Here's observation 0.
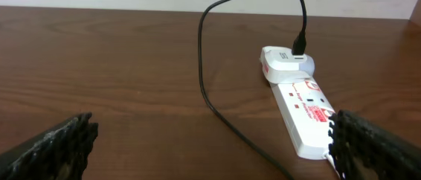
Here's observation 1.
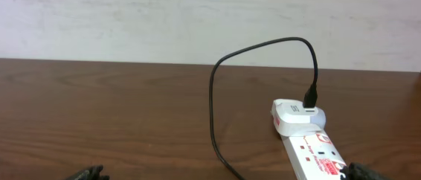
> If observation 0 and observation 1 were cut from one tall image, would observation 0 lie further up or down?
Down.
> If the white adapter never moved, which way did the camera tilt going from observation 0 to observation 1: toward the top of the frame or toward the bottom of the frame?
Toward the top of the frame.
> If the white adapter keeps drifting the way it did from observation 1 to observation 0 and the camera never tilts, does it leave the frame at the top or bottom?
Top.
